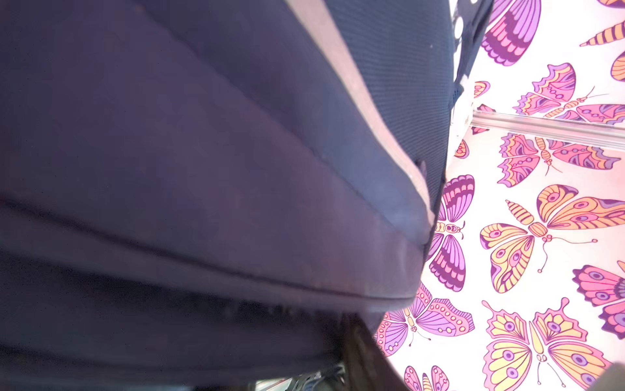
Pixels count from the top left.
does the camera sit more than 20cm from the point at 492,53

Yes

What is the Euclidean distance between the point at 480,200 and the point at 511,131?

~21.0cm

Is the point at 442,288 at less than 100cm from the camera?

Yes

